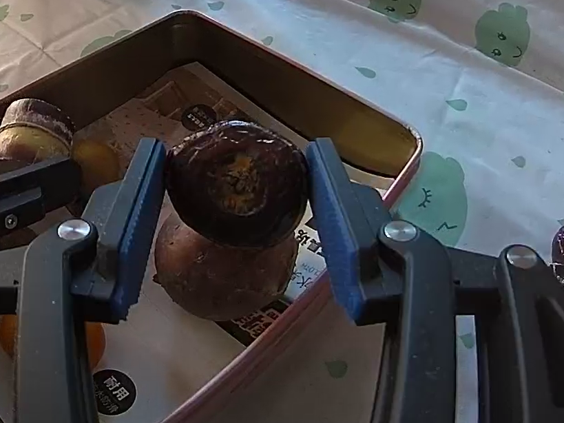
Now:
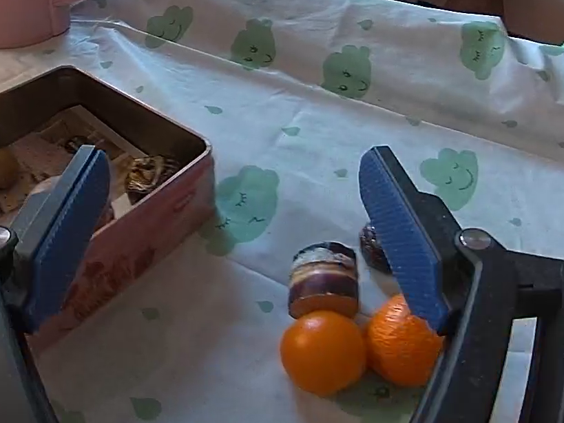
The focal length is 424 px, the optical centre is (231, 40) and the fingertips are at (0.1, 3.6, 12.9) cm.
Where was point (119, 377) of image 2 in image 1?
out of view
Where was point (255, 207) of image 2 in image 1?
[442, 209]
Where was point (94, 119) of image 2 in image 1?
[219, 82]
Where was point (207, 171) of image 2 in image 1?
[411, 171]
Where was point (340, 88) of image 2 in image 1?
[494, 52]
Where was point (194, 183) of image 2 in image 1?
[399, 190]
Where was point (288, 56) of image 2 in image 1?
[437, 9]
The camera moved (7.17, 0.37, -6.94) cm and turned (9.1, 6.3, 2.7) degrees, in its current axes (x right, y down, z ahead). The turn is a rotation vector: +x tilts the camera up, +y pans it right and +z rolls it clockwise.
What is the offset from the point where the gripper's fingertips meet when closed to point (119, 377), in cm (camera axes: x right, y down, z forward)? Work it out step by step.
Match in image 1: out of view, so can't triangulate
Depth by eye ≈ 13.7 cm
Right of the camera ≈ -4.9 cm
Down from the camera ≈ 14.8 cm
From the fingertips = (right, down, depth) − fingertips = (-4.9, 14.8, 13.7) − (0.1, 3.6, 12.9) = (-5.0, 11.2, 0.8) cm
If I closed now, would that point be between the fingertips? no
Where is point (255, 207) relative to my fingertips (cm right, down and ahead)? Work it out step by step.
Match in image 1: (442, 209)
Lens distortion: too large to triangulate
Depth by eye ≈ 23.6 cm
Right of the camera ≈ 1.4 cm
Down from the camera ≈ 9.9 cm
From the fingertips = (right, down, depth) − fingertips = (1.4, 9.9, 23.6) − (0.1, 3.6, 12.9) = (1.3, 6.3, 10.7) cm
If I closed now, would that point be between the fingertips? no
